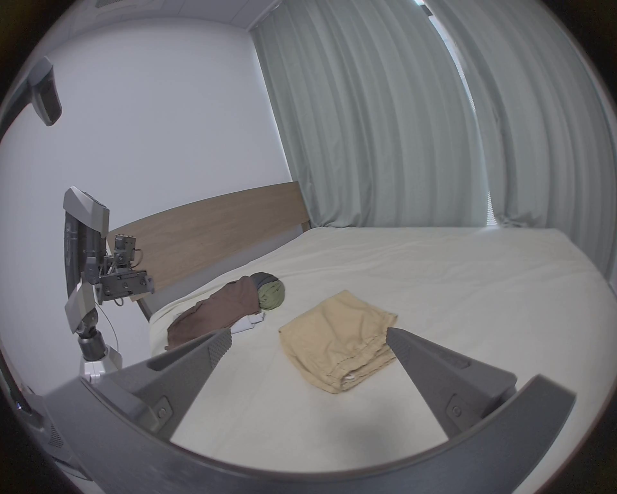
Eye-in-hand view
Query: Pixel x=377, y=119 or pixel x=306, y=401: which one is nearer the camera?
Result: Pixel x=306, y=401, it seems.
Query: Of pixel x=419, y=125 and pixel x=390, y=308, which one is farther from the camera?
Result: That's pixel x=419, y=125.
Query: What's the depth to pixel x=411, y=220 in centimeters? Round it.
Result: About 105 cm from the camera.
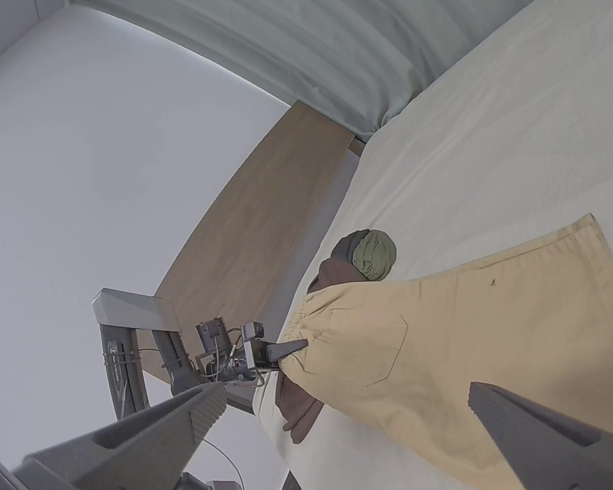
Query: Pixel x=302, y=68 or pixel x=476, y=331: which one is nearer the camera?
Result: Pixel x=476, y=331, it seems.
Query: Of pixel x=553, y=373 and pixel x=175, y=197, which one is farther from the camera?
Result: That's pixel x=175, y=197.
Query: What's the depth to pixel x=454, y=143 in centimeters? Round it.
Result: About 53 cm from the camera.
